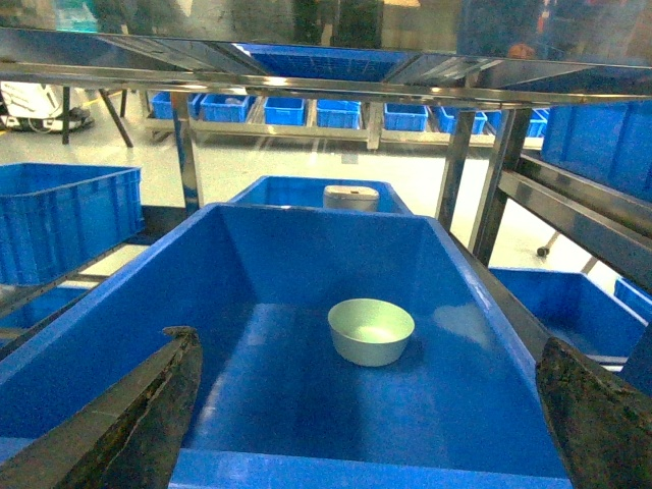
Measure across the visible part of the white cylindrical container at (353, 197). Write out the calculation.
True size ≈ 13.0 cm
Edges: (323, 196), (378, 199)
Size in pixels = √((378 - 323)² + (199 - 196)²) = 55 px
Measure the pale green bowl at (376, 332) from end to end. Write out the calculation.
True size ≈ 11.1 cm
Edges: (331, 332), (413, 332)
Size in pixels = 413 - 331 = 82 px
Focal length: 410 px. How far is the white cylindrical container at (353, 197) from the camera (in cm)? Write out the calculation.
Distance = focal length × true size / size in pixels = 410 × 13.0 / 55 = 96.9 cm
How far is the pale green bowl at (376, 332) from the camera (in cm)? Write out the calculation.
Distance = focal length × true size / size in pixels = 410 × 11.1 / 82 = 55.5 cm
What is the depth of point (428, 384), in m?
0.510
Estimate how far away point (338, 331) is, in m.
0.531
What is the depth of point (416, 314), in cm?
63.4
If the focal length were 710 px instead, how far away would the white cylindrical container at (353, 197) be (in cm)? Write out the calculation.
Distance = focal length × true size / size in pixels = 710 × 13.0 / 55 = 167.8 cm
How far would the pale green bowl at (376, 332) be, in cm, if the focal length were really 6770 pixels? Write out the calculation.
Distance = focal length × true size / size in pixels = 6770 × 11.1 / 82 = 916.4 cm
